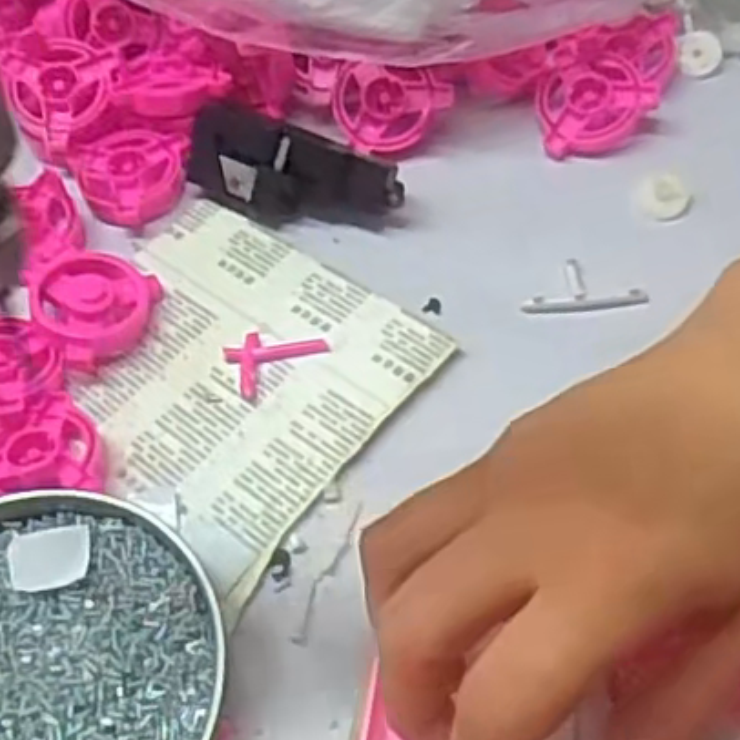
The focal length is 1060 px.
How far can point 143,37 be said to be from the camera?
20.39 inches

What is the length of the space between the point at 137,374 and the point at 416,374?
0.115 metres

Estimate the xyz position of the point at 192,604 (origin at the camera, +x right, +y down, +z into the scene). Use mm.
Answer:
(-59, 78, 356)

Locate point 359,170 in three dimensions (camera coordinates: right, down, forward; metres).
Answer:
(-0.004, -0.088, 0.463)

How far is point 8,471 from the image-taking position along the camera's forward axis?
39.2 centimetres

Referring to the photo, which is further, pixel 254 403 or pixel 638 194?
pixel 638 194

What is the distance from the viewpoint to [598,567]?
0.232 metres

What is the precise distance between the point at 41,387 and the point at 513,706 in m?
0.258

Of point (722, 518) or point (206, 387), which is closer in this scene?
point (722, 518)

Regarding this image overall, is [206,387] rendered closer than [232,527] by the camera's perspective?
No

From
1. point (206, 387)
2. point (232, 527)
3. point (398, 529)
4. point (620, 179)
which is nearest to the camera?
point (398, 529)

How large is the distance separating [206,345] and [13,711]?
0.161 m

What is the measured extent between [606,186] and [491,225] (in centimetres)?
5.6

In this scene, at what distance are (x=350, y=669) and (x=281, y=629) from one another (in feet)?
0.090

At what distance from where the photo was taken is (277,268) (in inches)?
18.06

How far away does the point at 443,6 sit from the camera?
1.479ft

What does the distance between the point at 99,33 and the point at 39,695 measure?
1.021ft

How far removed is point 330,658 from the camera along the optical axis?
1.183ft

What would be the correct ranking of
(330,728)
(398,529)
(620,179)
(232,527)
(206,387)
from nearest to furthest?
(398,529), (330,728), (232,527), (206,387), (620,179)

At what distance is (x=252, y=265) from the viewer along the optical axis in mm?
462

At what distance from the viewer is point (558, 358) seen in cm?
42.3

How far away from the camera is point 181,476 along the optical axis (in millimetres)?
402

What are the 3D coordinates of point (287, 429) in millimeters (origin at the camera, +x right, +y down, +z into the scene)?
(-32, 23, 408)
